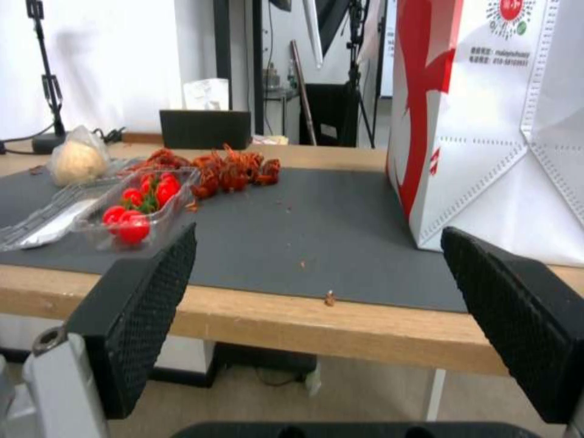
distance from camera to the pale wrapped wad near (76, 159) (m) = 0.512
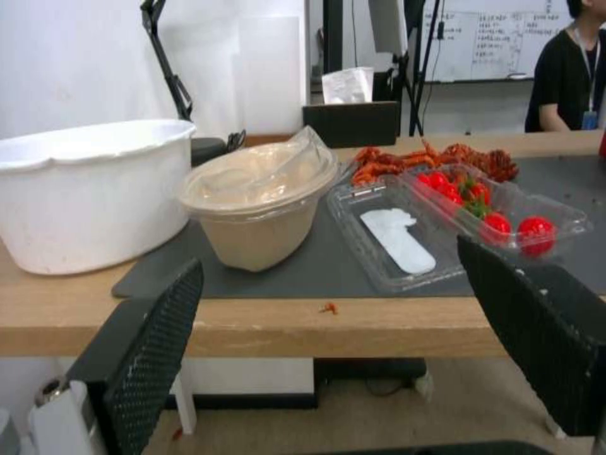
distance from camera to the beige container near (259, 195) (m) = 0.256
